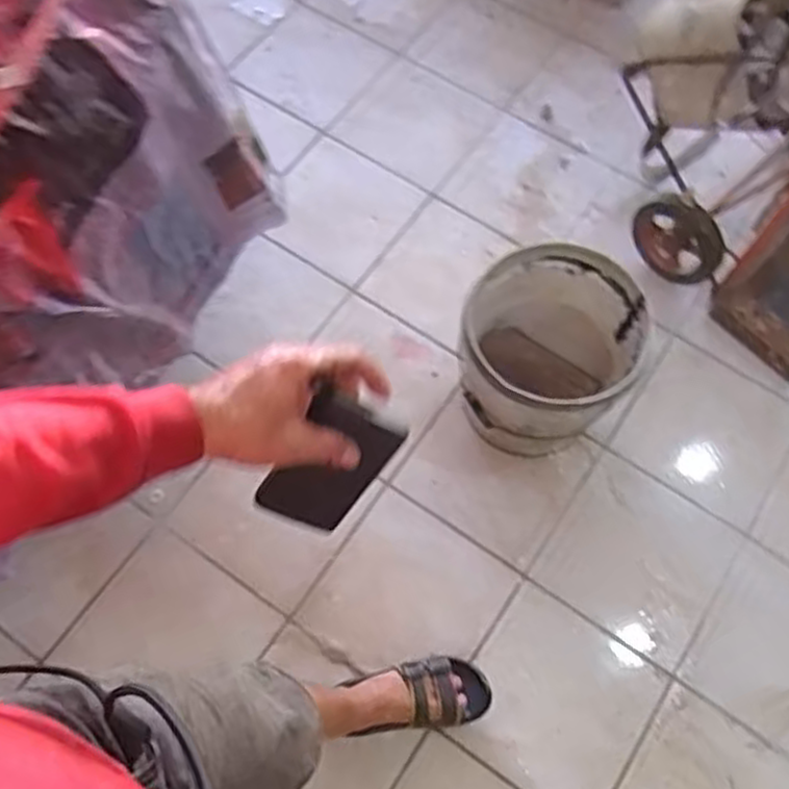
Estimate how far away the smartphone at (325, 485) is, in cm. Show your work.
Opposite edges: (361, 402), (293, 521)
Real size across the view ≈ 10.5 cm
Apparent size = √((361 - 293)² + (521 - 402)²) = 137 px
Focal length ≈ 790 px
Depth = focal length · real size / apparent size = 790 · 10.5 / 137 = 60.5 cm
